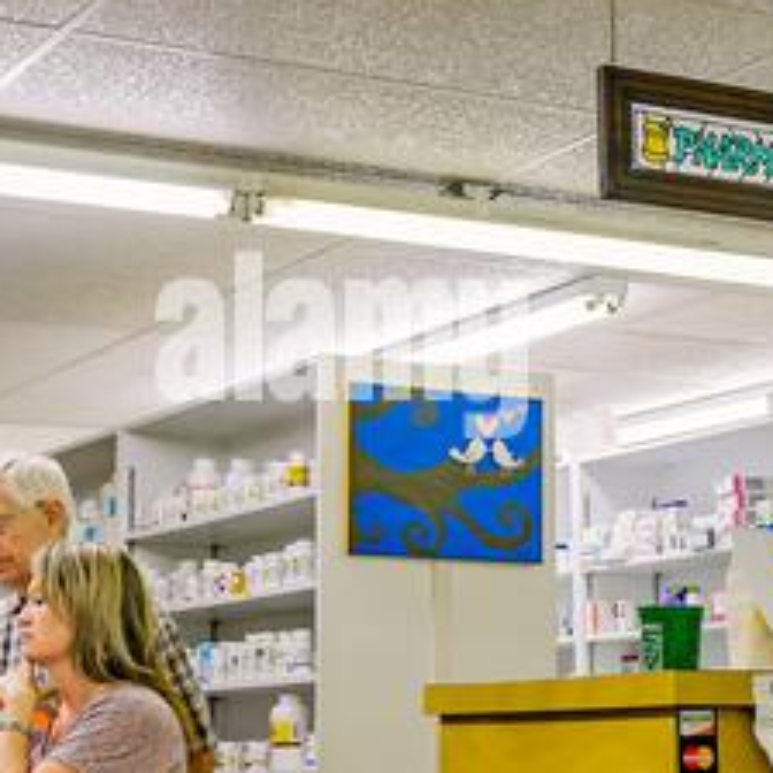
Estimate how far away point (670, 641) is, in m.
3.96
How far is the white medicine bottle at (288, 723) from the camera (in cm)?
708.6
